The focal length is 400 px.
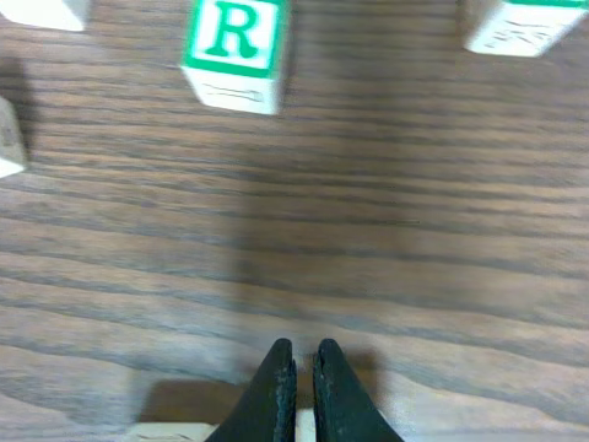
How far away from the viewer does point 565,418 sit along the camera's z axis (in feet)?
0.47

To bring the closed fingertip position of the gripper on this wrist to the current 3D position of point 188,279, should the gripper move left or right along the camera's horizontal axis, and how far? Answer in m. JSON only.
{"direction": "left", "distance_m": 0.040}

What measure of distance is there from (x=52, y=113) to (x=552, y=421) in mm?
221

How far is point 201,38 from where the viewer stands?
0.13 meters

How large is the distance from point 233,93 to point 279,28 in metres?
0.03

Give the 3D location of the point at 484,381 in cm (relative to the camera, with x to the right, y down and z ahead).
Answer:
(7.0, 5.9, 14.4)

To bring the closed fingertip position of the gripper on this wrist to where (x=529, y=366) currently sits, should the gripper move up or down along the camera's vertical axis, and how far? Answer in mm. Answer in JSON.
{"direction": "down", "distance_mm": 20}

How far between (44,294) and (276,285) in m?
0.09

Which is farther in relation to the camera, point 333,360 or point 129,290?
point 129,290

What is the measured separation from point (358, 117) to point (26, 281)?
0.14 meters

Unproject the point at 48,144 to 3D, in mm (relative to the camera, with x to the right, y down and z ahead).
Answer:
(-95, -30, 154)

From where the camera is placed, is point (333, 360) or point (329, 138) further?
point (329, 138)

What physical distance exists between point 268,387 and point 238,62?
9.9 centimetres

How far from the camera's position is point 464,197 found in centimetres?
15.1

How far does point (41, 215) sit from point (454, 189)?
0.16 m

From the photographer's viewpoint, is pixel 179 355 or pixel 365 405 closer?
pixel 365 405

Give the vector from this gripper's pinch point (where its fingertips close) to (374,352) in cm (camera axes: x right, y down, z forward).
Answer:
(2.9, 1.4, 5.0)

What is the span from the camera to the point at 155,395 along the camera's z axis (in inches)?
5.67

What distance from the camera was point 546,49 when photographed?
157 millimetres

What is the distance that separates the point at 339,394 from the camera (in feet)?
0.22

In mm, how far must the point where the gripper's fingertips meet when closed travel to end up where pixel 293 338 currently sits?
51

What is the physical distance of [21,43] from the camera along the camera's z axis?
0.16 metres

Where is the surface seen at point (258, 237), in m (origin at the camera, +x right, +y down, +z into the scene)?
(-0.013, 0.006, 0.149)

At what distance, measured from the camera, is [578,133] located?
15.4cm

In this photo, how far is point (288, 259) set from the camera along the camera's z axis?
0.15m
